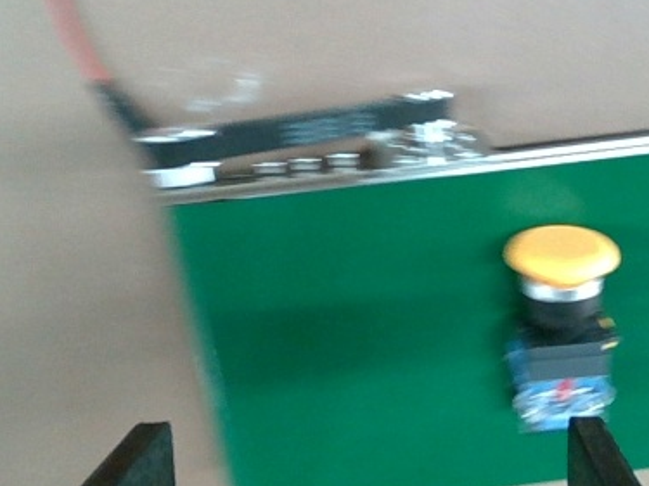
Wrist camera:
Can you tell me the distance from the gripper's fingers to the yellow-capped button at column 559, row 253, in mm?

Approximately 122 millimeters.

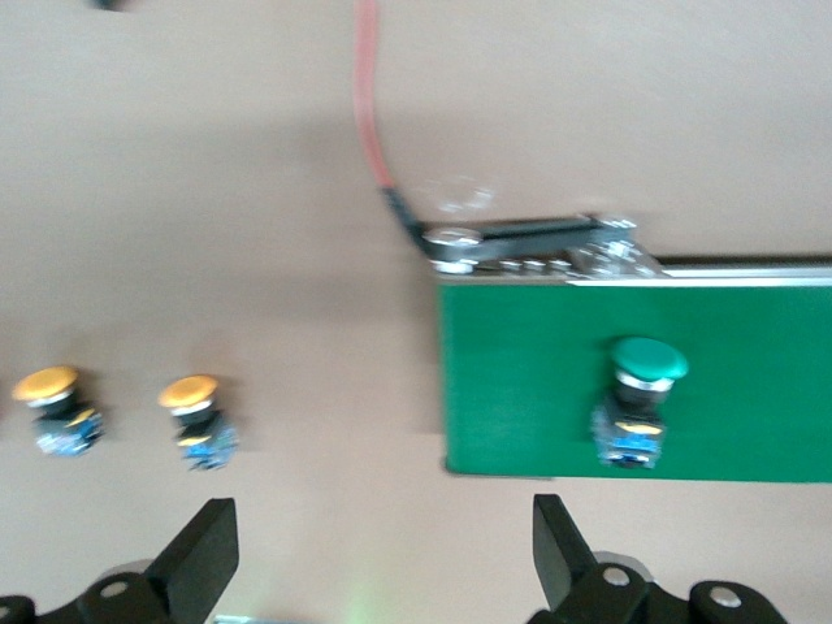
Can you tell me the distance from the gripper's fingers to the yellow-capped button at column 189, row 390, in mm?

Approximately 314 millimeters.

